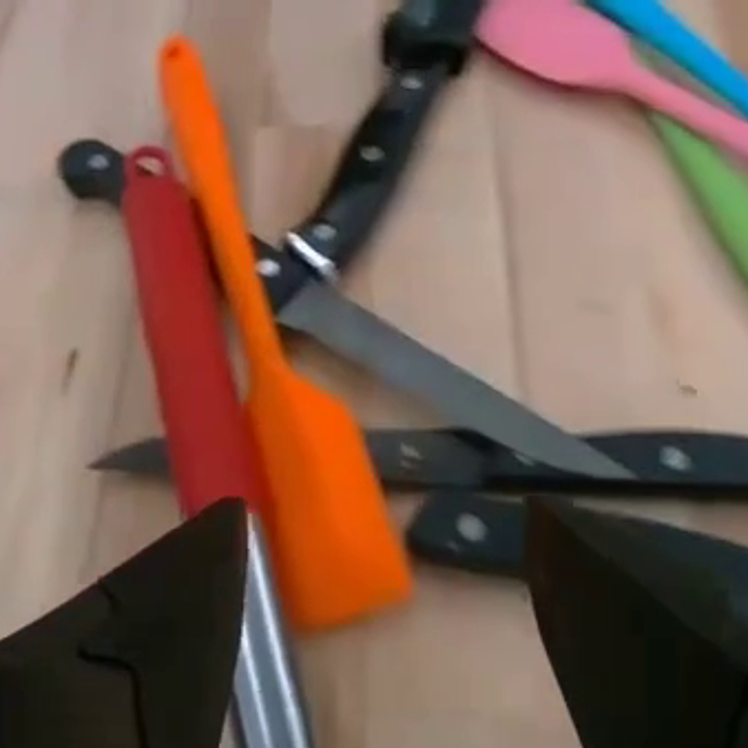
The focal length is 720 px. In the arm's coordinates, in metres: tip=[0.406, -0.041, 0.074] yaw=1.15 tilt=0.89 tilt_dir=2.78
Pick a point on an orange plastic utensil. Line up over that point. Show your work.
Orange plastic utensil: at (337, 549)
Where the gripper would land: (392, 650)
Gap right in the picture ≈ -0.013 m
Gap up in the picture ≈ 0.022 m
Picture right, in the arm's axes = (cos(yaw), sin(yaw)) = (cos(1.15), sin(1.15)) = (0.408, 0.913)
Picture up, in the arm's axes = (-sin(yaw), cos(yaw)) = (-0.913, 0.408)
Move = gap right · picture right + gap up · picture up = -0.013 · (0.408, 0.913) + 0.022 · (-0.913, 0.408) = (-0.025, -0.003) m
Target = tip + move = (0.406, -0.041) + (-0.025, -0.003) = (0.381, -0.044) m
Length of the move = √((-0.025)² + (-0.003)²) = 0.025 m
Lined up before moving (within 0.02 m)? 0.025 ≥ 0.02, so no
